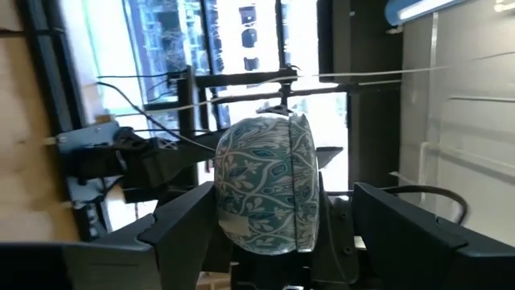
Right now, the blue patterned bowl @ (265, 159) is 0.022m from the gripper tips.
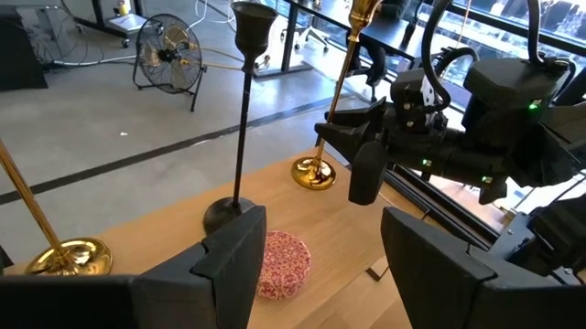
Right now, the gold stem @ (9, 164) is 0.209m from the gripper tips.
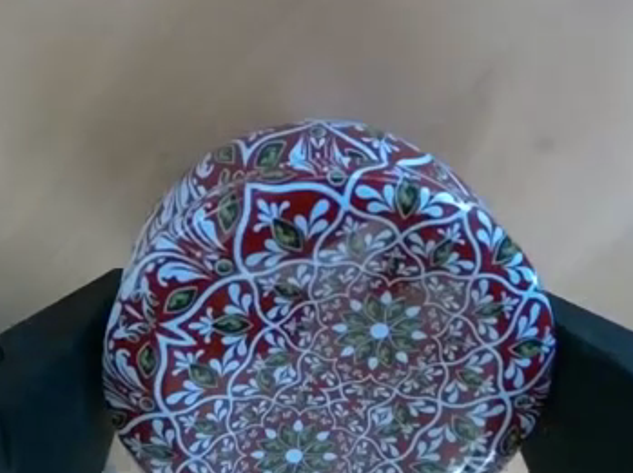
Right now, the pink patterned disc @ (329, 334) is 0.033m from the gripper tips.
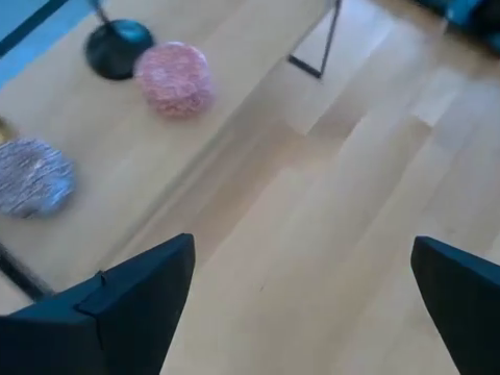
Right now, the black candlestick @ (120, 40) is 0.302m from the gripper tips.
